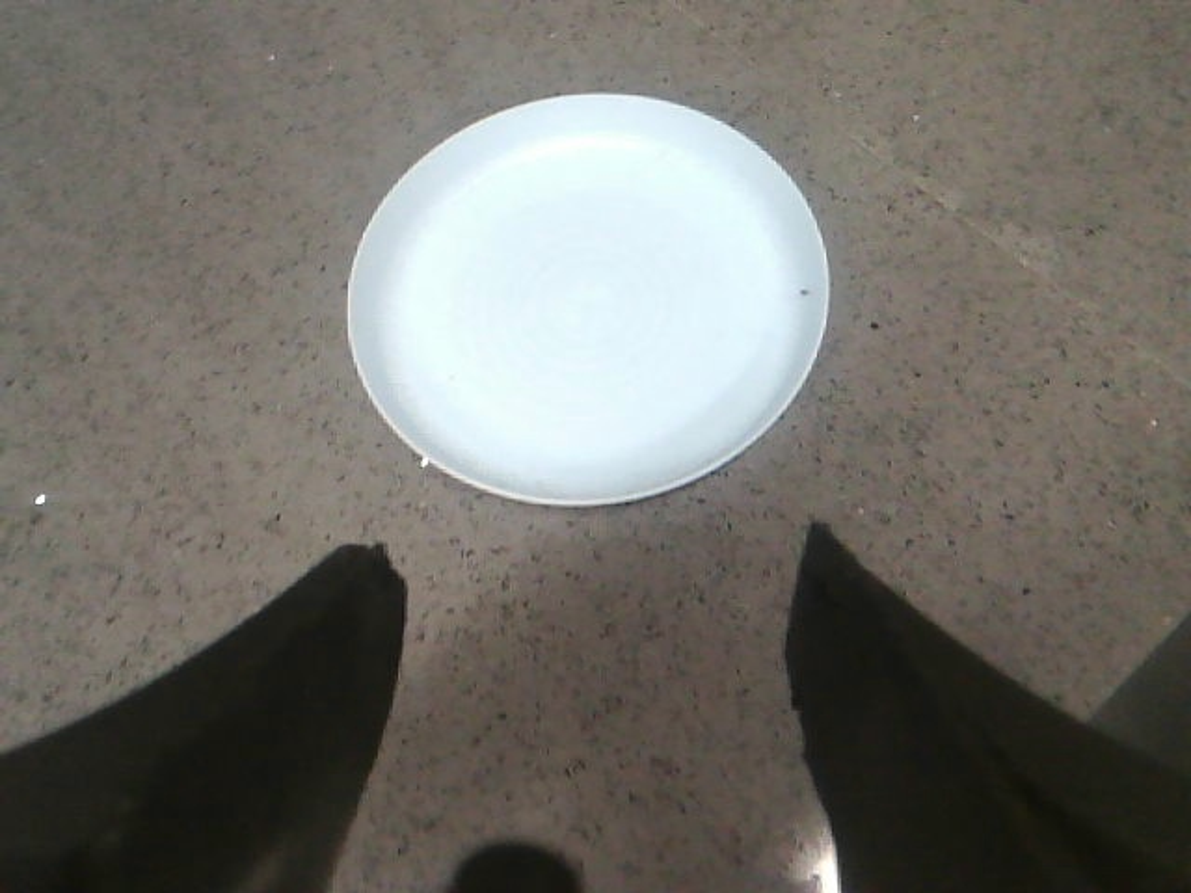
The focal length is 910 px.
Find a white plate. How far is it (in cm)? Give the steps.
Location: (588, 287)
Edges: (348, 300), (827, 300)
Size in the image = 827 - 348 = 479 px
Real size ≈ 18.2 cm
Depth = focal length · real size / size in the image = 910 · 18.2 / 479 = 34.6 cm
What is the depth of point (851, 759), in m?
0.099
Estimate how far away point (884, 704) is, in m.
0.092
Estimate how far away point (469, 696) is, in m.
0.306
